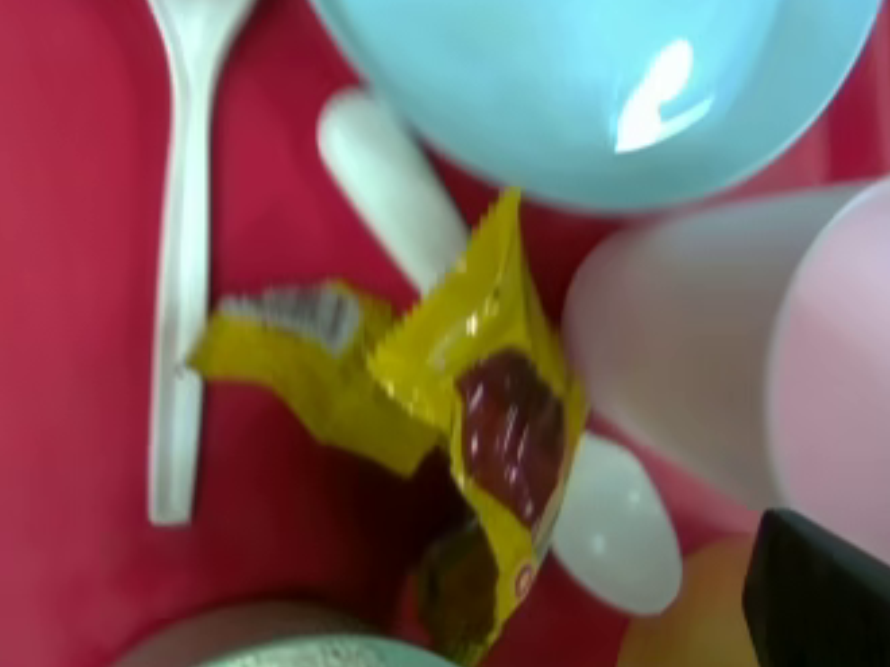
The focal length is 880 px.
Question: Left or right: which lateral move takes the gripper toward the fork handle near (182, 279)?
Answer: left

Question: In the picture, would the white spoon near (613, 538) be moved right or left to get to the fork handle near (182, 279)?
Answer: left

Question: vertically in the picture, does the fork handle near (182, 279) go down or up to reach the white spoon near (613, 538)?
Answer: down

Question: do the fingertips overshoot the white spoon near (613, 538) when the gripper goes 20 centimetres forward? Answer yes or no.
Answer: Yes.

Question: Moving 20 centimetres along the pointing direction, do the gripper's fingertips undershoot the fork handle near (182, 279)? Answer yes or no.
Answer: No.

